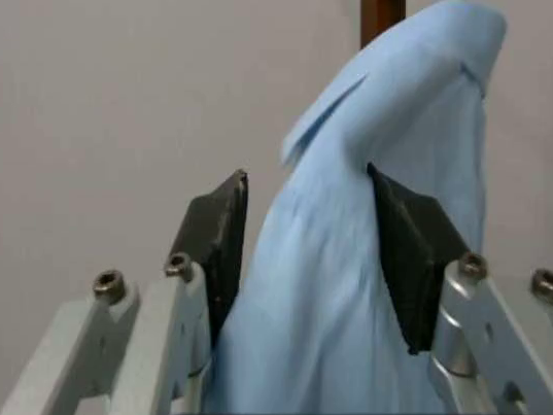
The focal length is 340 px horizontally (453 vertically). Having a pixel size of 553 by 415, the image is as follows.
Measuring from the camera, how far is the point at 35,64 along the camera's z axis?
44.3 centimetres

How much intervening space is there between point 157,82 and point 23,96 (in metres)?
0.174

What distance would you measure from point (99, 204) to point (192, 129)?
0.151 metres

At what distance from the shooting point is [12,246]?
461 mm

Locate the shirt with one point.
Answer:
(366, 261)

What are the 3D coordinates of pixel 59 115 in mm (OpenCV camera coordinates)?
(-294, -93, 452)

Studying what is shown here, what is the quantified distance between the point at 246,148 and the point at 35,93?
0.286 meters

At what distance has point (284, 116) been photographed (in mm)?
488

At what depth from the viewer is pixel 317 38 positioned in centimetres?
47.8

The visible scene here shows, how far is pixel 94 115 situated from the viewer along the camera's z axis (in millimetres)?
457

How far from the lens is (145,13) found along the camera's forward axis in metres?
0.454

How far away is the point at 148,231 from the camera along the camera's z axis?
0.481 meters

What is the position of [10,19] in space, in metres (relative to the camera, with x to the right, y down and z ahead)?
(-0.347, -0.185, 0.435)

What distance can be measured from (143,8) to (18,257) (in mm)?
310

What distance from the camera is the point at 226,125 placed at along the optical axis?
479mm
